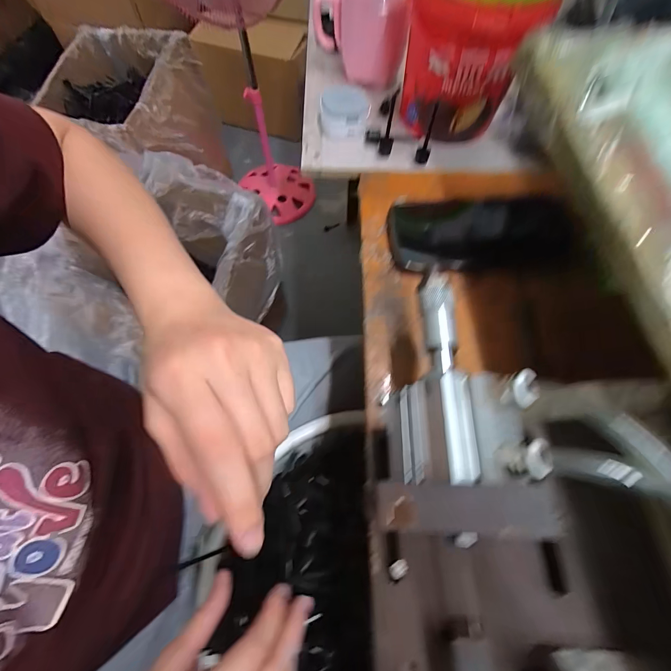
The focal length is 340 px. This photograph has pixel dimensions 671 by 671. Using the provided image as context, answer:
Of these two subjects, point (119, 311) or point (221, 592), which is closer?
point (221, 592)

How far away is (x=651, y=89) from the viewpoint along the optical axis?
0.18 m

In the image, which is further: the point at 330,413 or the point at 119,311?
the point at 119,311

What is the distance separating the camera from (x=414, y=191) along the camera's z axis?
348 millimetres

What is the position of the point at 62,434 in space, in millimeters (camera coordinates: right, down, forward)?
(-154, 56, 191)

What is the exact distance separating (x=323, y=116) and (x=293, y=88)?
3.790 feet

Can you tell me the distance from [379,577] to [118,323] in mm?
584

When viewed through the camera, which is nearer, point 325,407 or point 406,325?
point 406,325

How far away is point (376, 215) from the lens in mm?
330

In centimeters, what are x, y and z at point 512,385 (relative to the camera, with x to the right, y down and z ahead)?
(8.3, 2.4, 15.9)

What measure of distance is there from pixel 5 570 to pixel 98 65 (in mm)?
1345

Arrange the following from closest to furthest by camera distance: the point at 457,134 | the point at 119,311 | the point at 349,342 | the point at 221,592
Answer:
the point at 221,592, the point at 457,134, the point at 349,342, the point at 119,311

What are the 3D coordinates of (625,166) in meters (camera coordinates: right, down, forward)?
(0.151, -0.088, 0.176)

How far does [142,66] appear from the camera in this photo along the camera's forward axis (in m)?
1.05

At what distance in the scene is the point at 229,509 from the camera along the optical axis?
13.1 cm

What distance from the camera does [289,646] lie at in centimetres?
23.5

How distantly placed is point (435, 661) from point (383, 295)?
243 mm

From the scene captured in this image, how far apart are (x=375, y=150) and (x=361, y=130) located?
0.03 m

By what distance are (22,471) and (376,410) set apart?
0.21m

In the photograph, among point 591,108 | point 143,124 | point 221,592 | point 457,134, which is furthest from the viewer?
point 143,124

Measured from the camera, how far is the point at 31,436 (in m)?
0.18

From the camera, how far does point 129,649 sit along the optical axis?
305 millimetres

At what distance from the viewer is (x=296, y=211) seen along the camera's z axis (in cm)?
126.3
